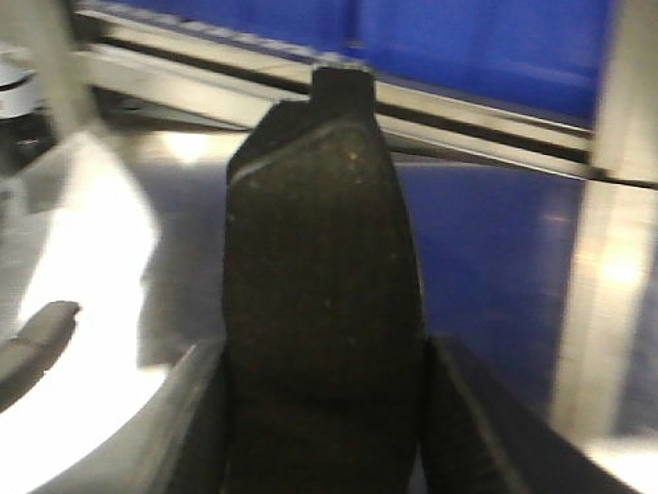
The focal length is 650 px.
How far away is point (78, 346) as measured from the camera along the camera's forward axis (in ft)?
1.559

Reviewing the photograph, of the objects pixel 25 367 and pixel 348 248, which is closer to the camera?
pixel 348 248

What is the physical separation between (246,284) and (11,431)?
15.25 inches

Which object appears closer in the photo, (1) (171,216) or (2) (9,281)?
(2) (9,281)

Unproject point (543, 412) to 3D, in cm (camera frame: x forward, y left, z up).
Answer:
(41.0, -13.2, -10.2)

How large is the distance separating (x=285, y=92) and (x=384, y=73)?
0.365 feet

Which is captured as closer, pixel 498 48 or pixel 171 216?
pixel 171 216

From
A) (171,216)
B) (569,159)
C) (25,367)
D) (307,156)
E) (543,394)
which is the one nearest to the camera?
(307,156)

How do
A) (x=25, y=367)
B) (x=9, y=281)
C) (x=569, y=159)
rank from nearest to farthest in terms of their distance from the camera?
1. (x=25, y=367)
2. (x=9, y=281)
3. (x=569, y=159)

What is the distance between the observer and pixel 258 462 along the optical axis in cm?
11.0

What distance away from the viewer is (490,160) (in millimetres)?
649

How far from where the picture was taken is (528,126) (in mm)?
650

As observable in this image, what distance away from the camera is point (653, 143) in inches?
23.23

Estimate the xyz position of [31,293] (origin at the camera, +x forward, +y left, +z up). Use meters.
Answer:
(0.522, 0.236, -0.037)

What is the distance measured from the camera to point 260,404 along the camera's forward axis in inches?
4.21

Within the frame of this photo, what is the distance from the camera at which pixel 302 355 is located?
102 millimetres

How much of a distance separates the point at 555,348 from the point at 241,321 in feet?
1.277

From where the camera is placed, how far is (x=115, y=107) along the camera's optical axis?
78.0cm

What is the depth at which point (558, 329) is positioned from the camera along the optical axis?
18.25 inches

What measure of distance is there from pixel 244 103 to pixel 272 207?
2.056ft

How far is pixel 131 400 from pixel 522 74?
49.4 centimetres

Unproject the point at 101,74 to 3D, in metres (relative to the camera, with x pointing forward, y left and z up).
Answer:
(0.738, 0.259, 0.196)

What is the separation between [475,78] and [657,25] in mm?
203
